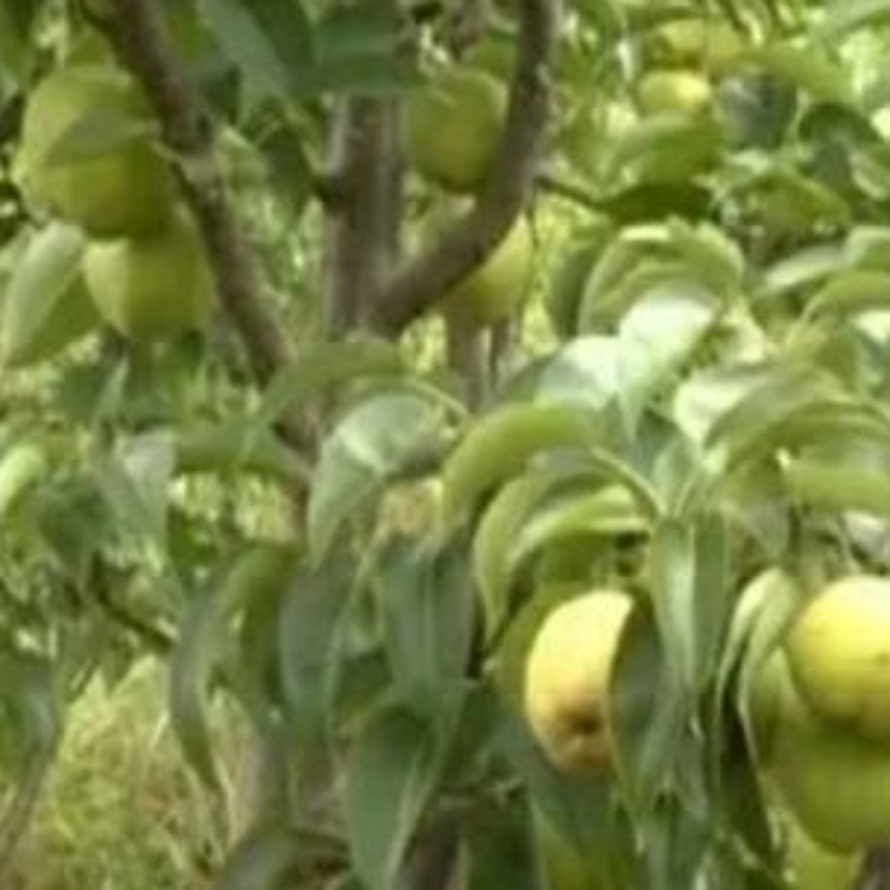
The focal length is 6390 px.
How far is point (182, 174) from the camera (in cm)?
318.6
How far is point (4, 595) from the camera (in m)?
3.92
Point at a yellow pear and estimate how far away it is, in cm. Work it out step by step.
Pixel: (575, 680)
Edges: (563, 768), (589, 589)
Size in pixels = √((589 - 563)² + (768 - 589)²) = 181 px
Physical size ≈ 7.6 cm
Depth = focal length · physical size / size in pixels = 6390 · 7.6 / 181 = 268.3 cm
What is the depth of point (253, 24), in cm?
313.2
